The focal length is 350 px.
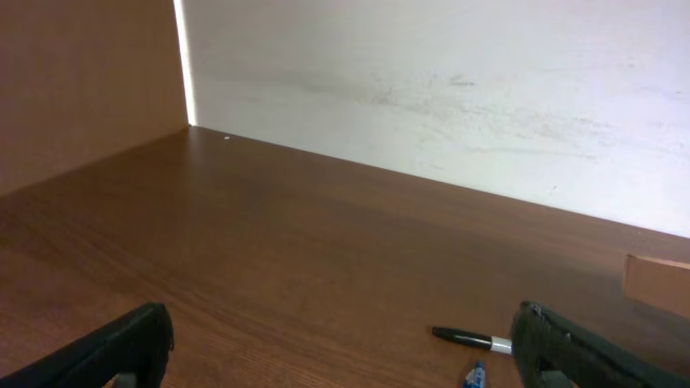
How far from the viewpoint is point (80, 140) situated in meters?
0.54

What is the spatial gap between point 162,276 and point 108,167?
0.30 meters

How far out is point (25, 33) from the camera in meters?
0.45

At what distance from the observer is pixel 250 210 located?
47.8 cm

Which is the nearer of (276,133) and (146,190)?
(146,190)

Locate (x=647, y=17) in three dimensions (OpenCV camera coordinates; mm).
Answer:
(380, -223, 437)

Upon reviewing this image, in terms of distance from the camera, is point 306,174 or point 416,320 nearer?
point 416,320

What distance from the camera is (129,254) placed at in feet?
1.24

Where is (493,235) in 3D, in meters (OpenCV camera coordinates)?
(0.203, 0.056, 0.482)

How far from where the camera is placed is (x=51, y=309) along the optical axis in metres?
0.30

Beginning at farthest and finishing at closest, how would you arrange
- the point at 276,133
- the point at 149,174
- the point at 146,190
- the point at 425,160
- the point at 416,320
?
the point at 276,133 → the point at 425,160 → the point at 149,174 → the point at 146,190 → the point at 416,320

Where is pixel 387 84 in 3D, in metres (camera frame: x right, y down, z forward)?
(0.069, -0.183, 0.579)

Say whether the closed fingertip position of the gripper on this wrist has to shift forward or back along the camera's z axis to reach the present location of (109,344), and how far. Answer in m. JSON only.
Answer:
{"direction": "back", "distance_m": 0.024}

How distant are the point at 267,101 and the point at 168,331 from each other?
61.9 cm

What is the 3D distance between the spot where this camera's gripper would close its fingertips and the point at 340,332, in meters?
0.24

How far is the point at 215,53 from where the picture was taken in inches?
26.14

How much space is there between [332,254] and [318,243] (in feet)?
0.09

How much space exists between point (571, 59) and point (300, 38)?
0.42 metres

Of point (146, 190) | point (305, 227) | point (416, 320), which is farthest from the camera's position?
point (146, 190)

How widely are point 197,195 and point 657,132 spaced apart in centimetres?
65.5

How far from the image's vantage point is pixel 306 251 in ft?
1.35

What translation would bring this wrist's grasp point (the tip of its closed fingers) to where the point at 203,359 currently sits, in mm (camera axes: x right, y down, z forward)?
(-113, 98, 182)

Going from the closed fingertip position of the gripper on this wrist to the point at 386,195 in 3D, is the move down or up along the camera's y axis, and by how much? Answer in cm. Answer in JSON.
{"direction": "up", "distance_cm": 3.3}

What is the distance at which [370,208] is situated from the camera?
0.52 metres

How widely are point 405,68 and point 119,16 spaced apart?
0.47 meters

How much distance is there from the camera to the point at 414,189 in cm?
58.4

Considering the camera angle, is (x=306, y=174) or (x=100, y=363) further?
(x=306, y=174)
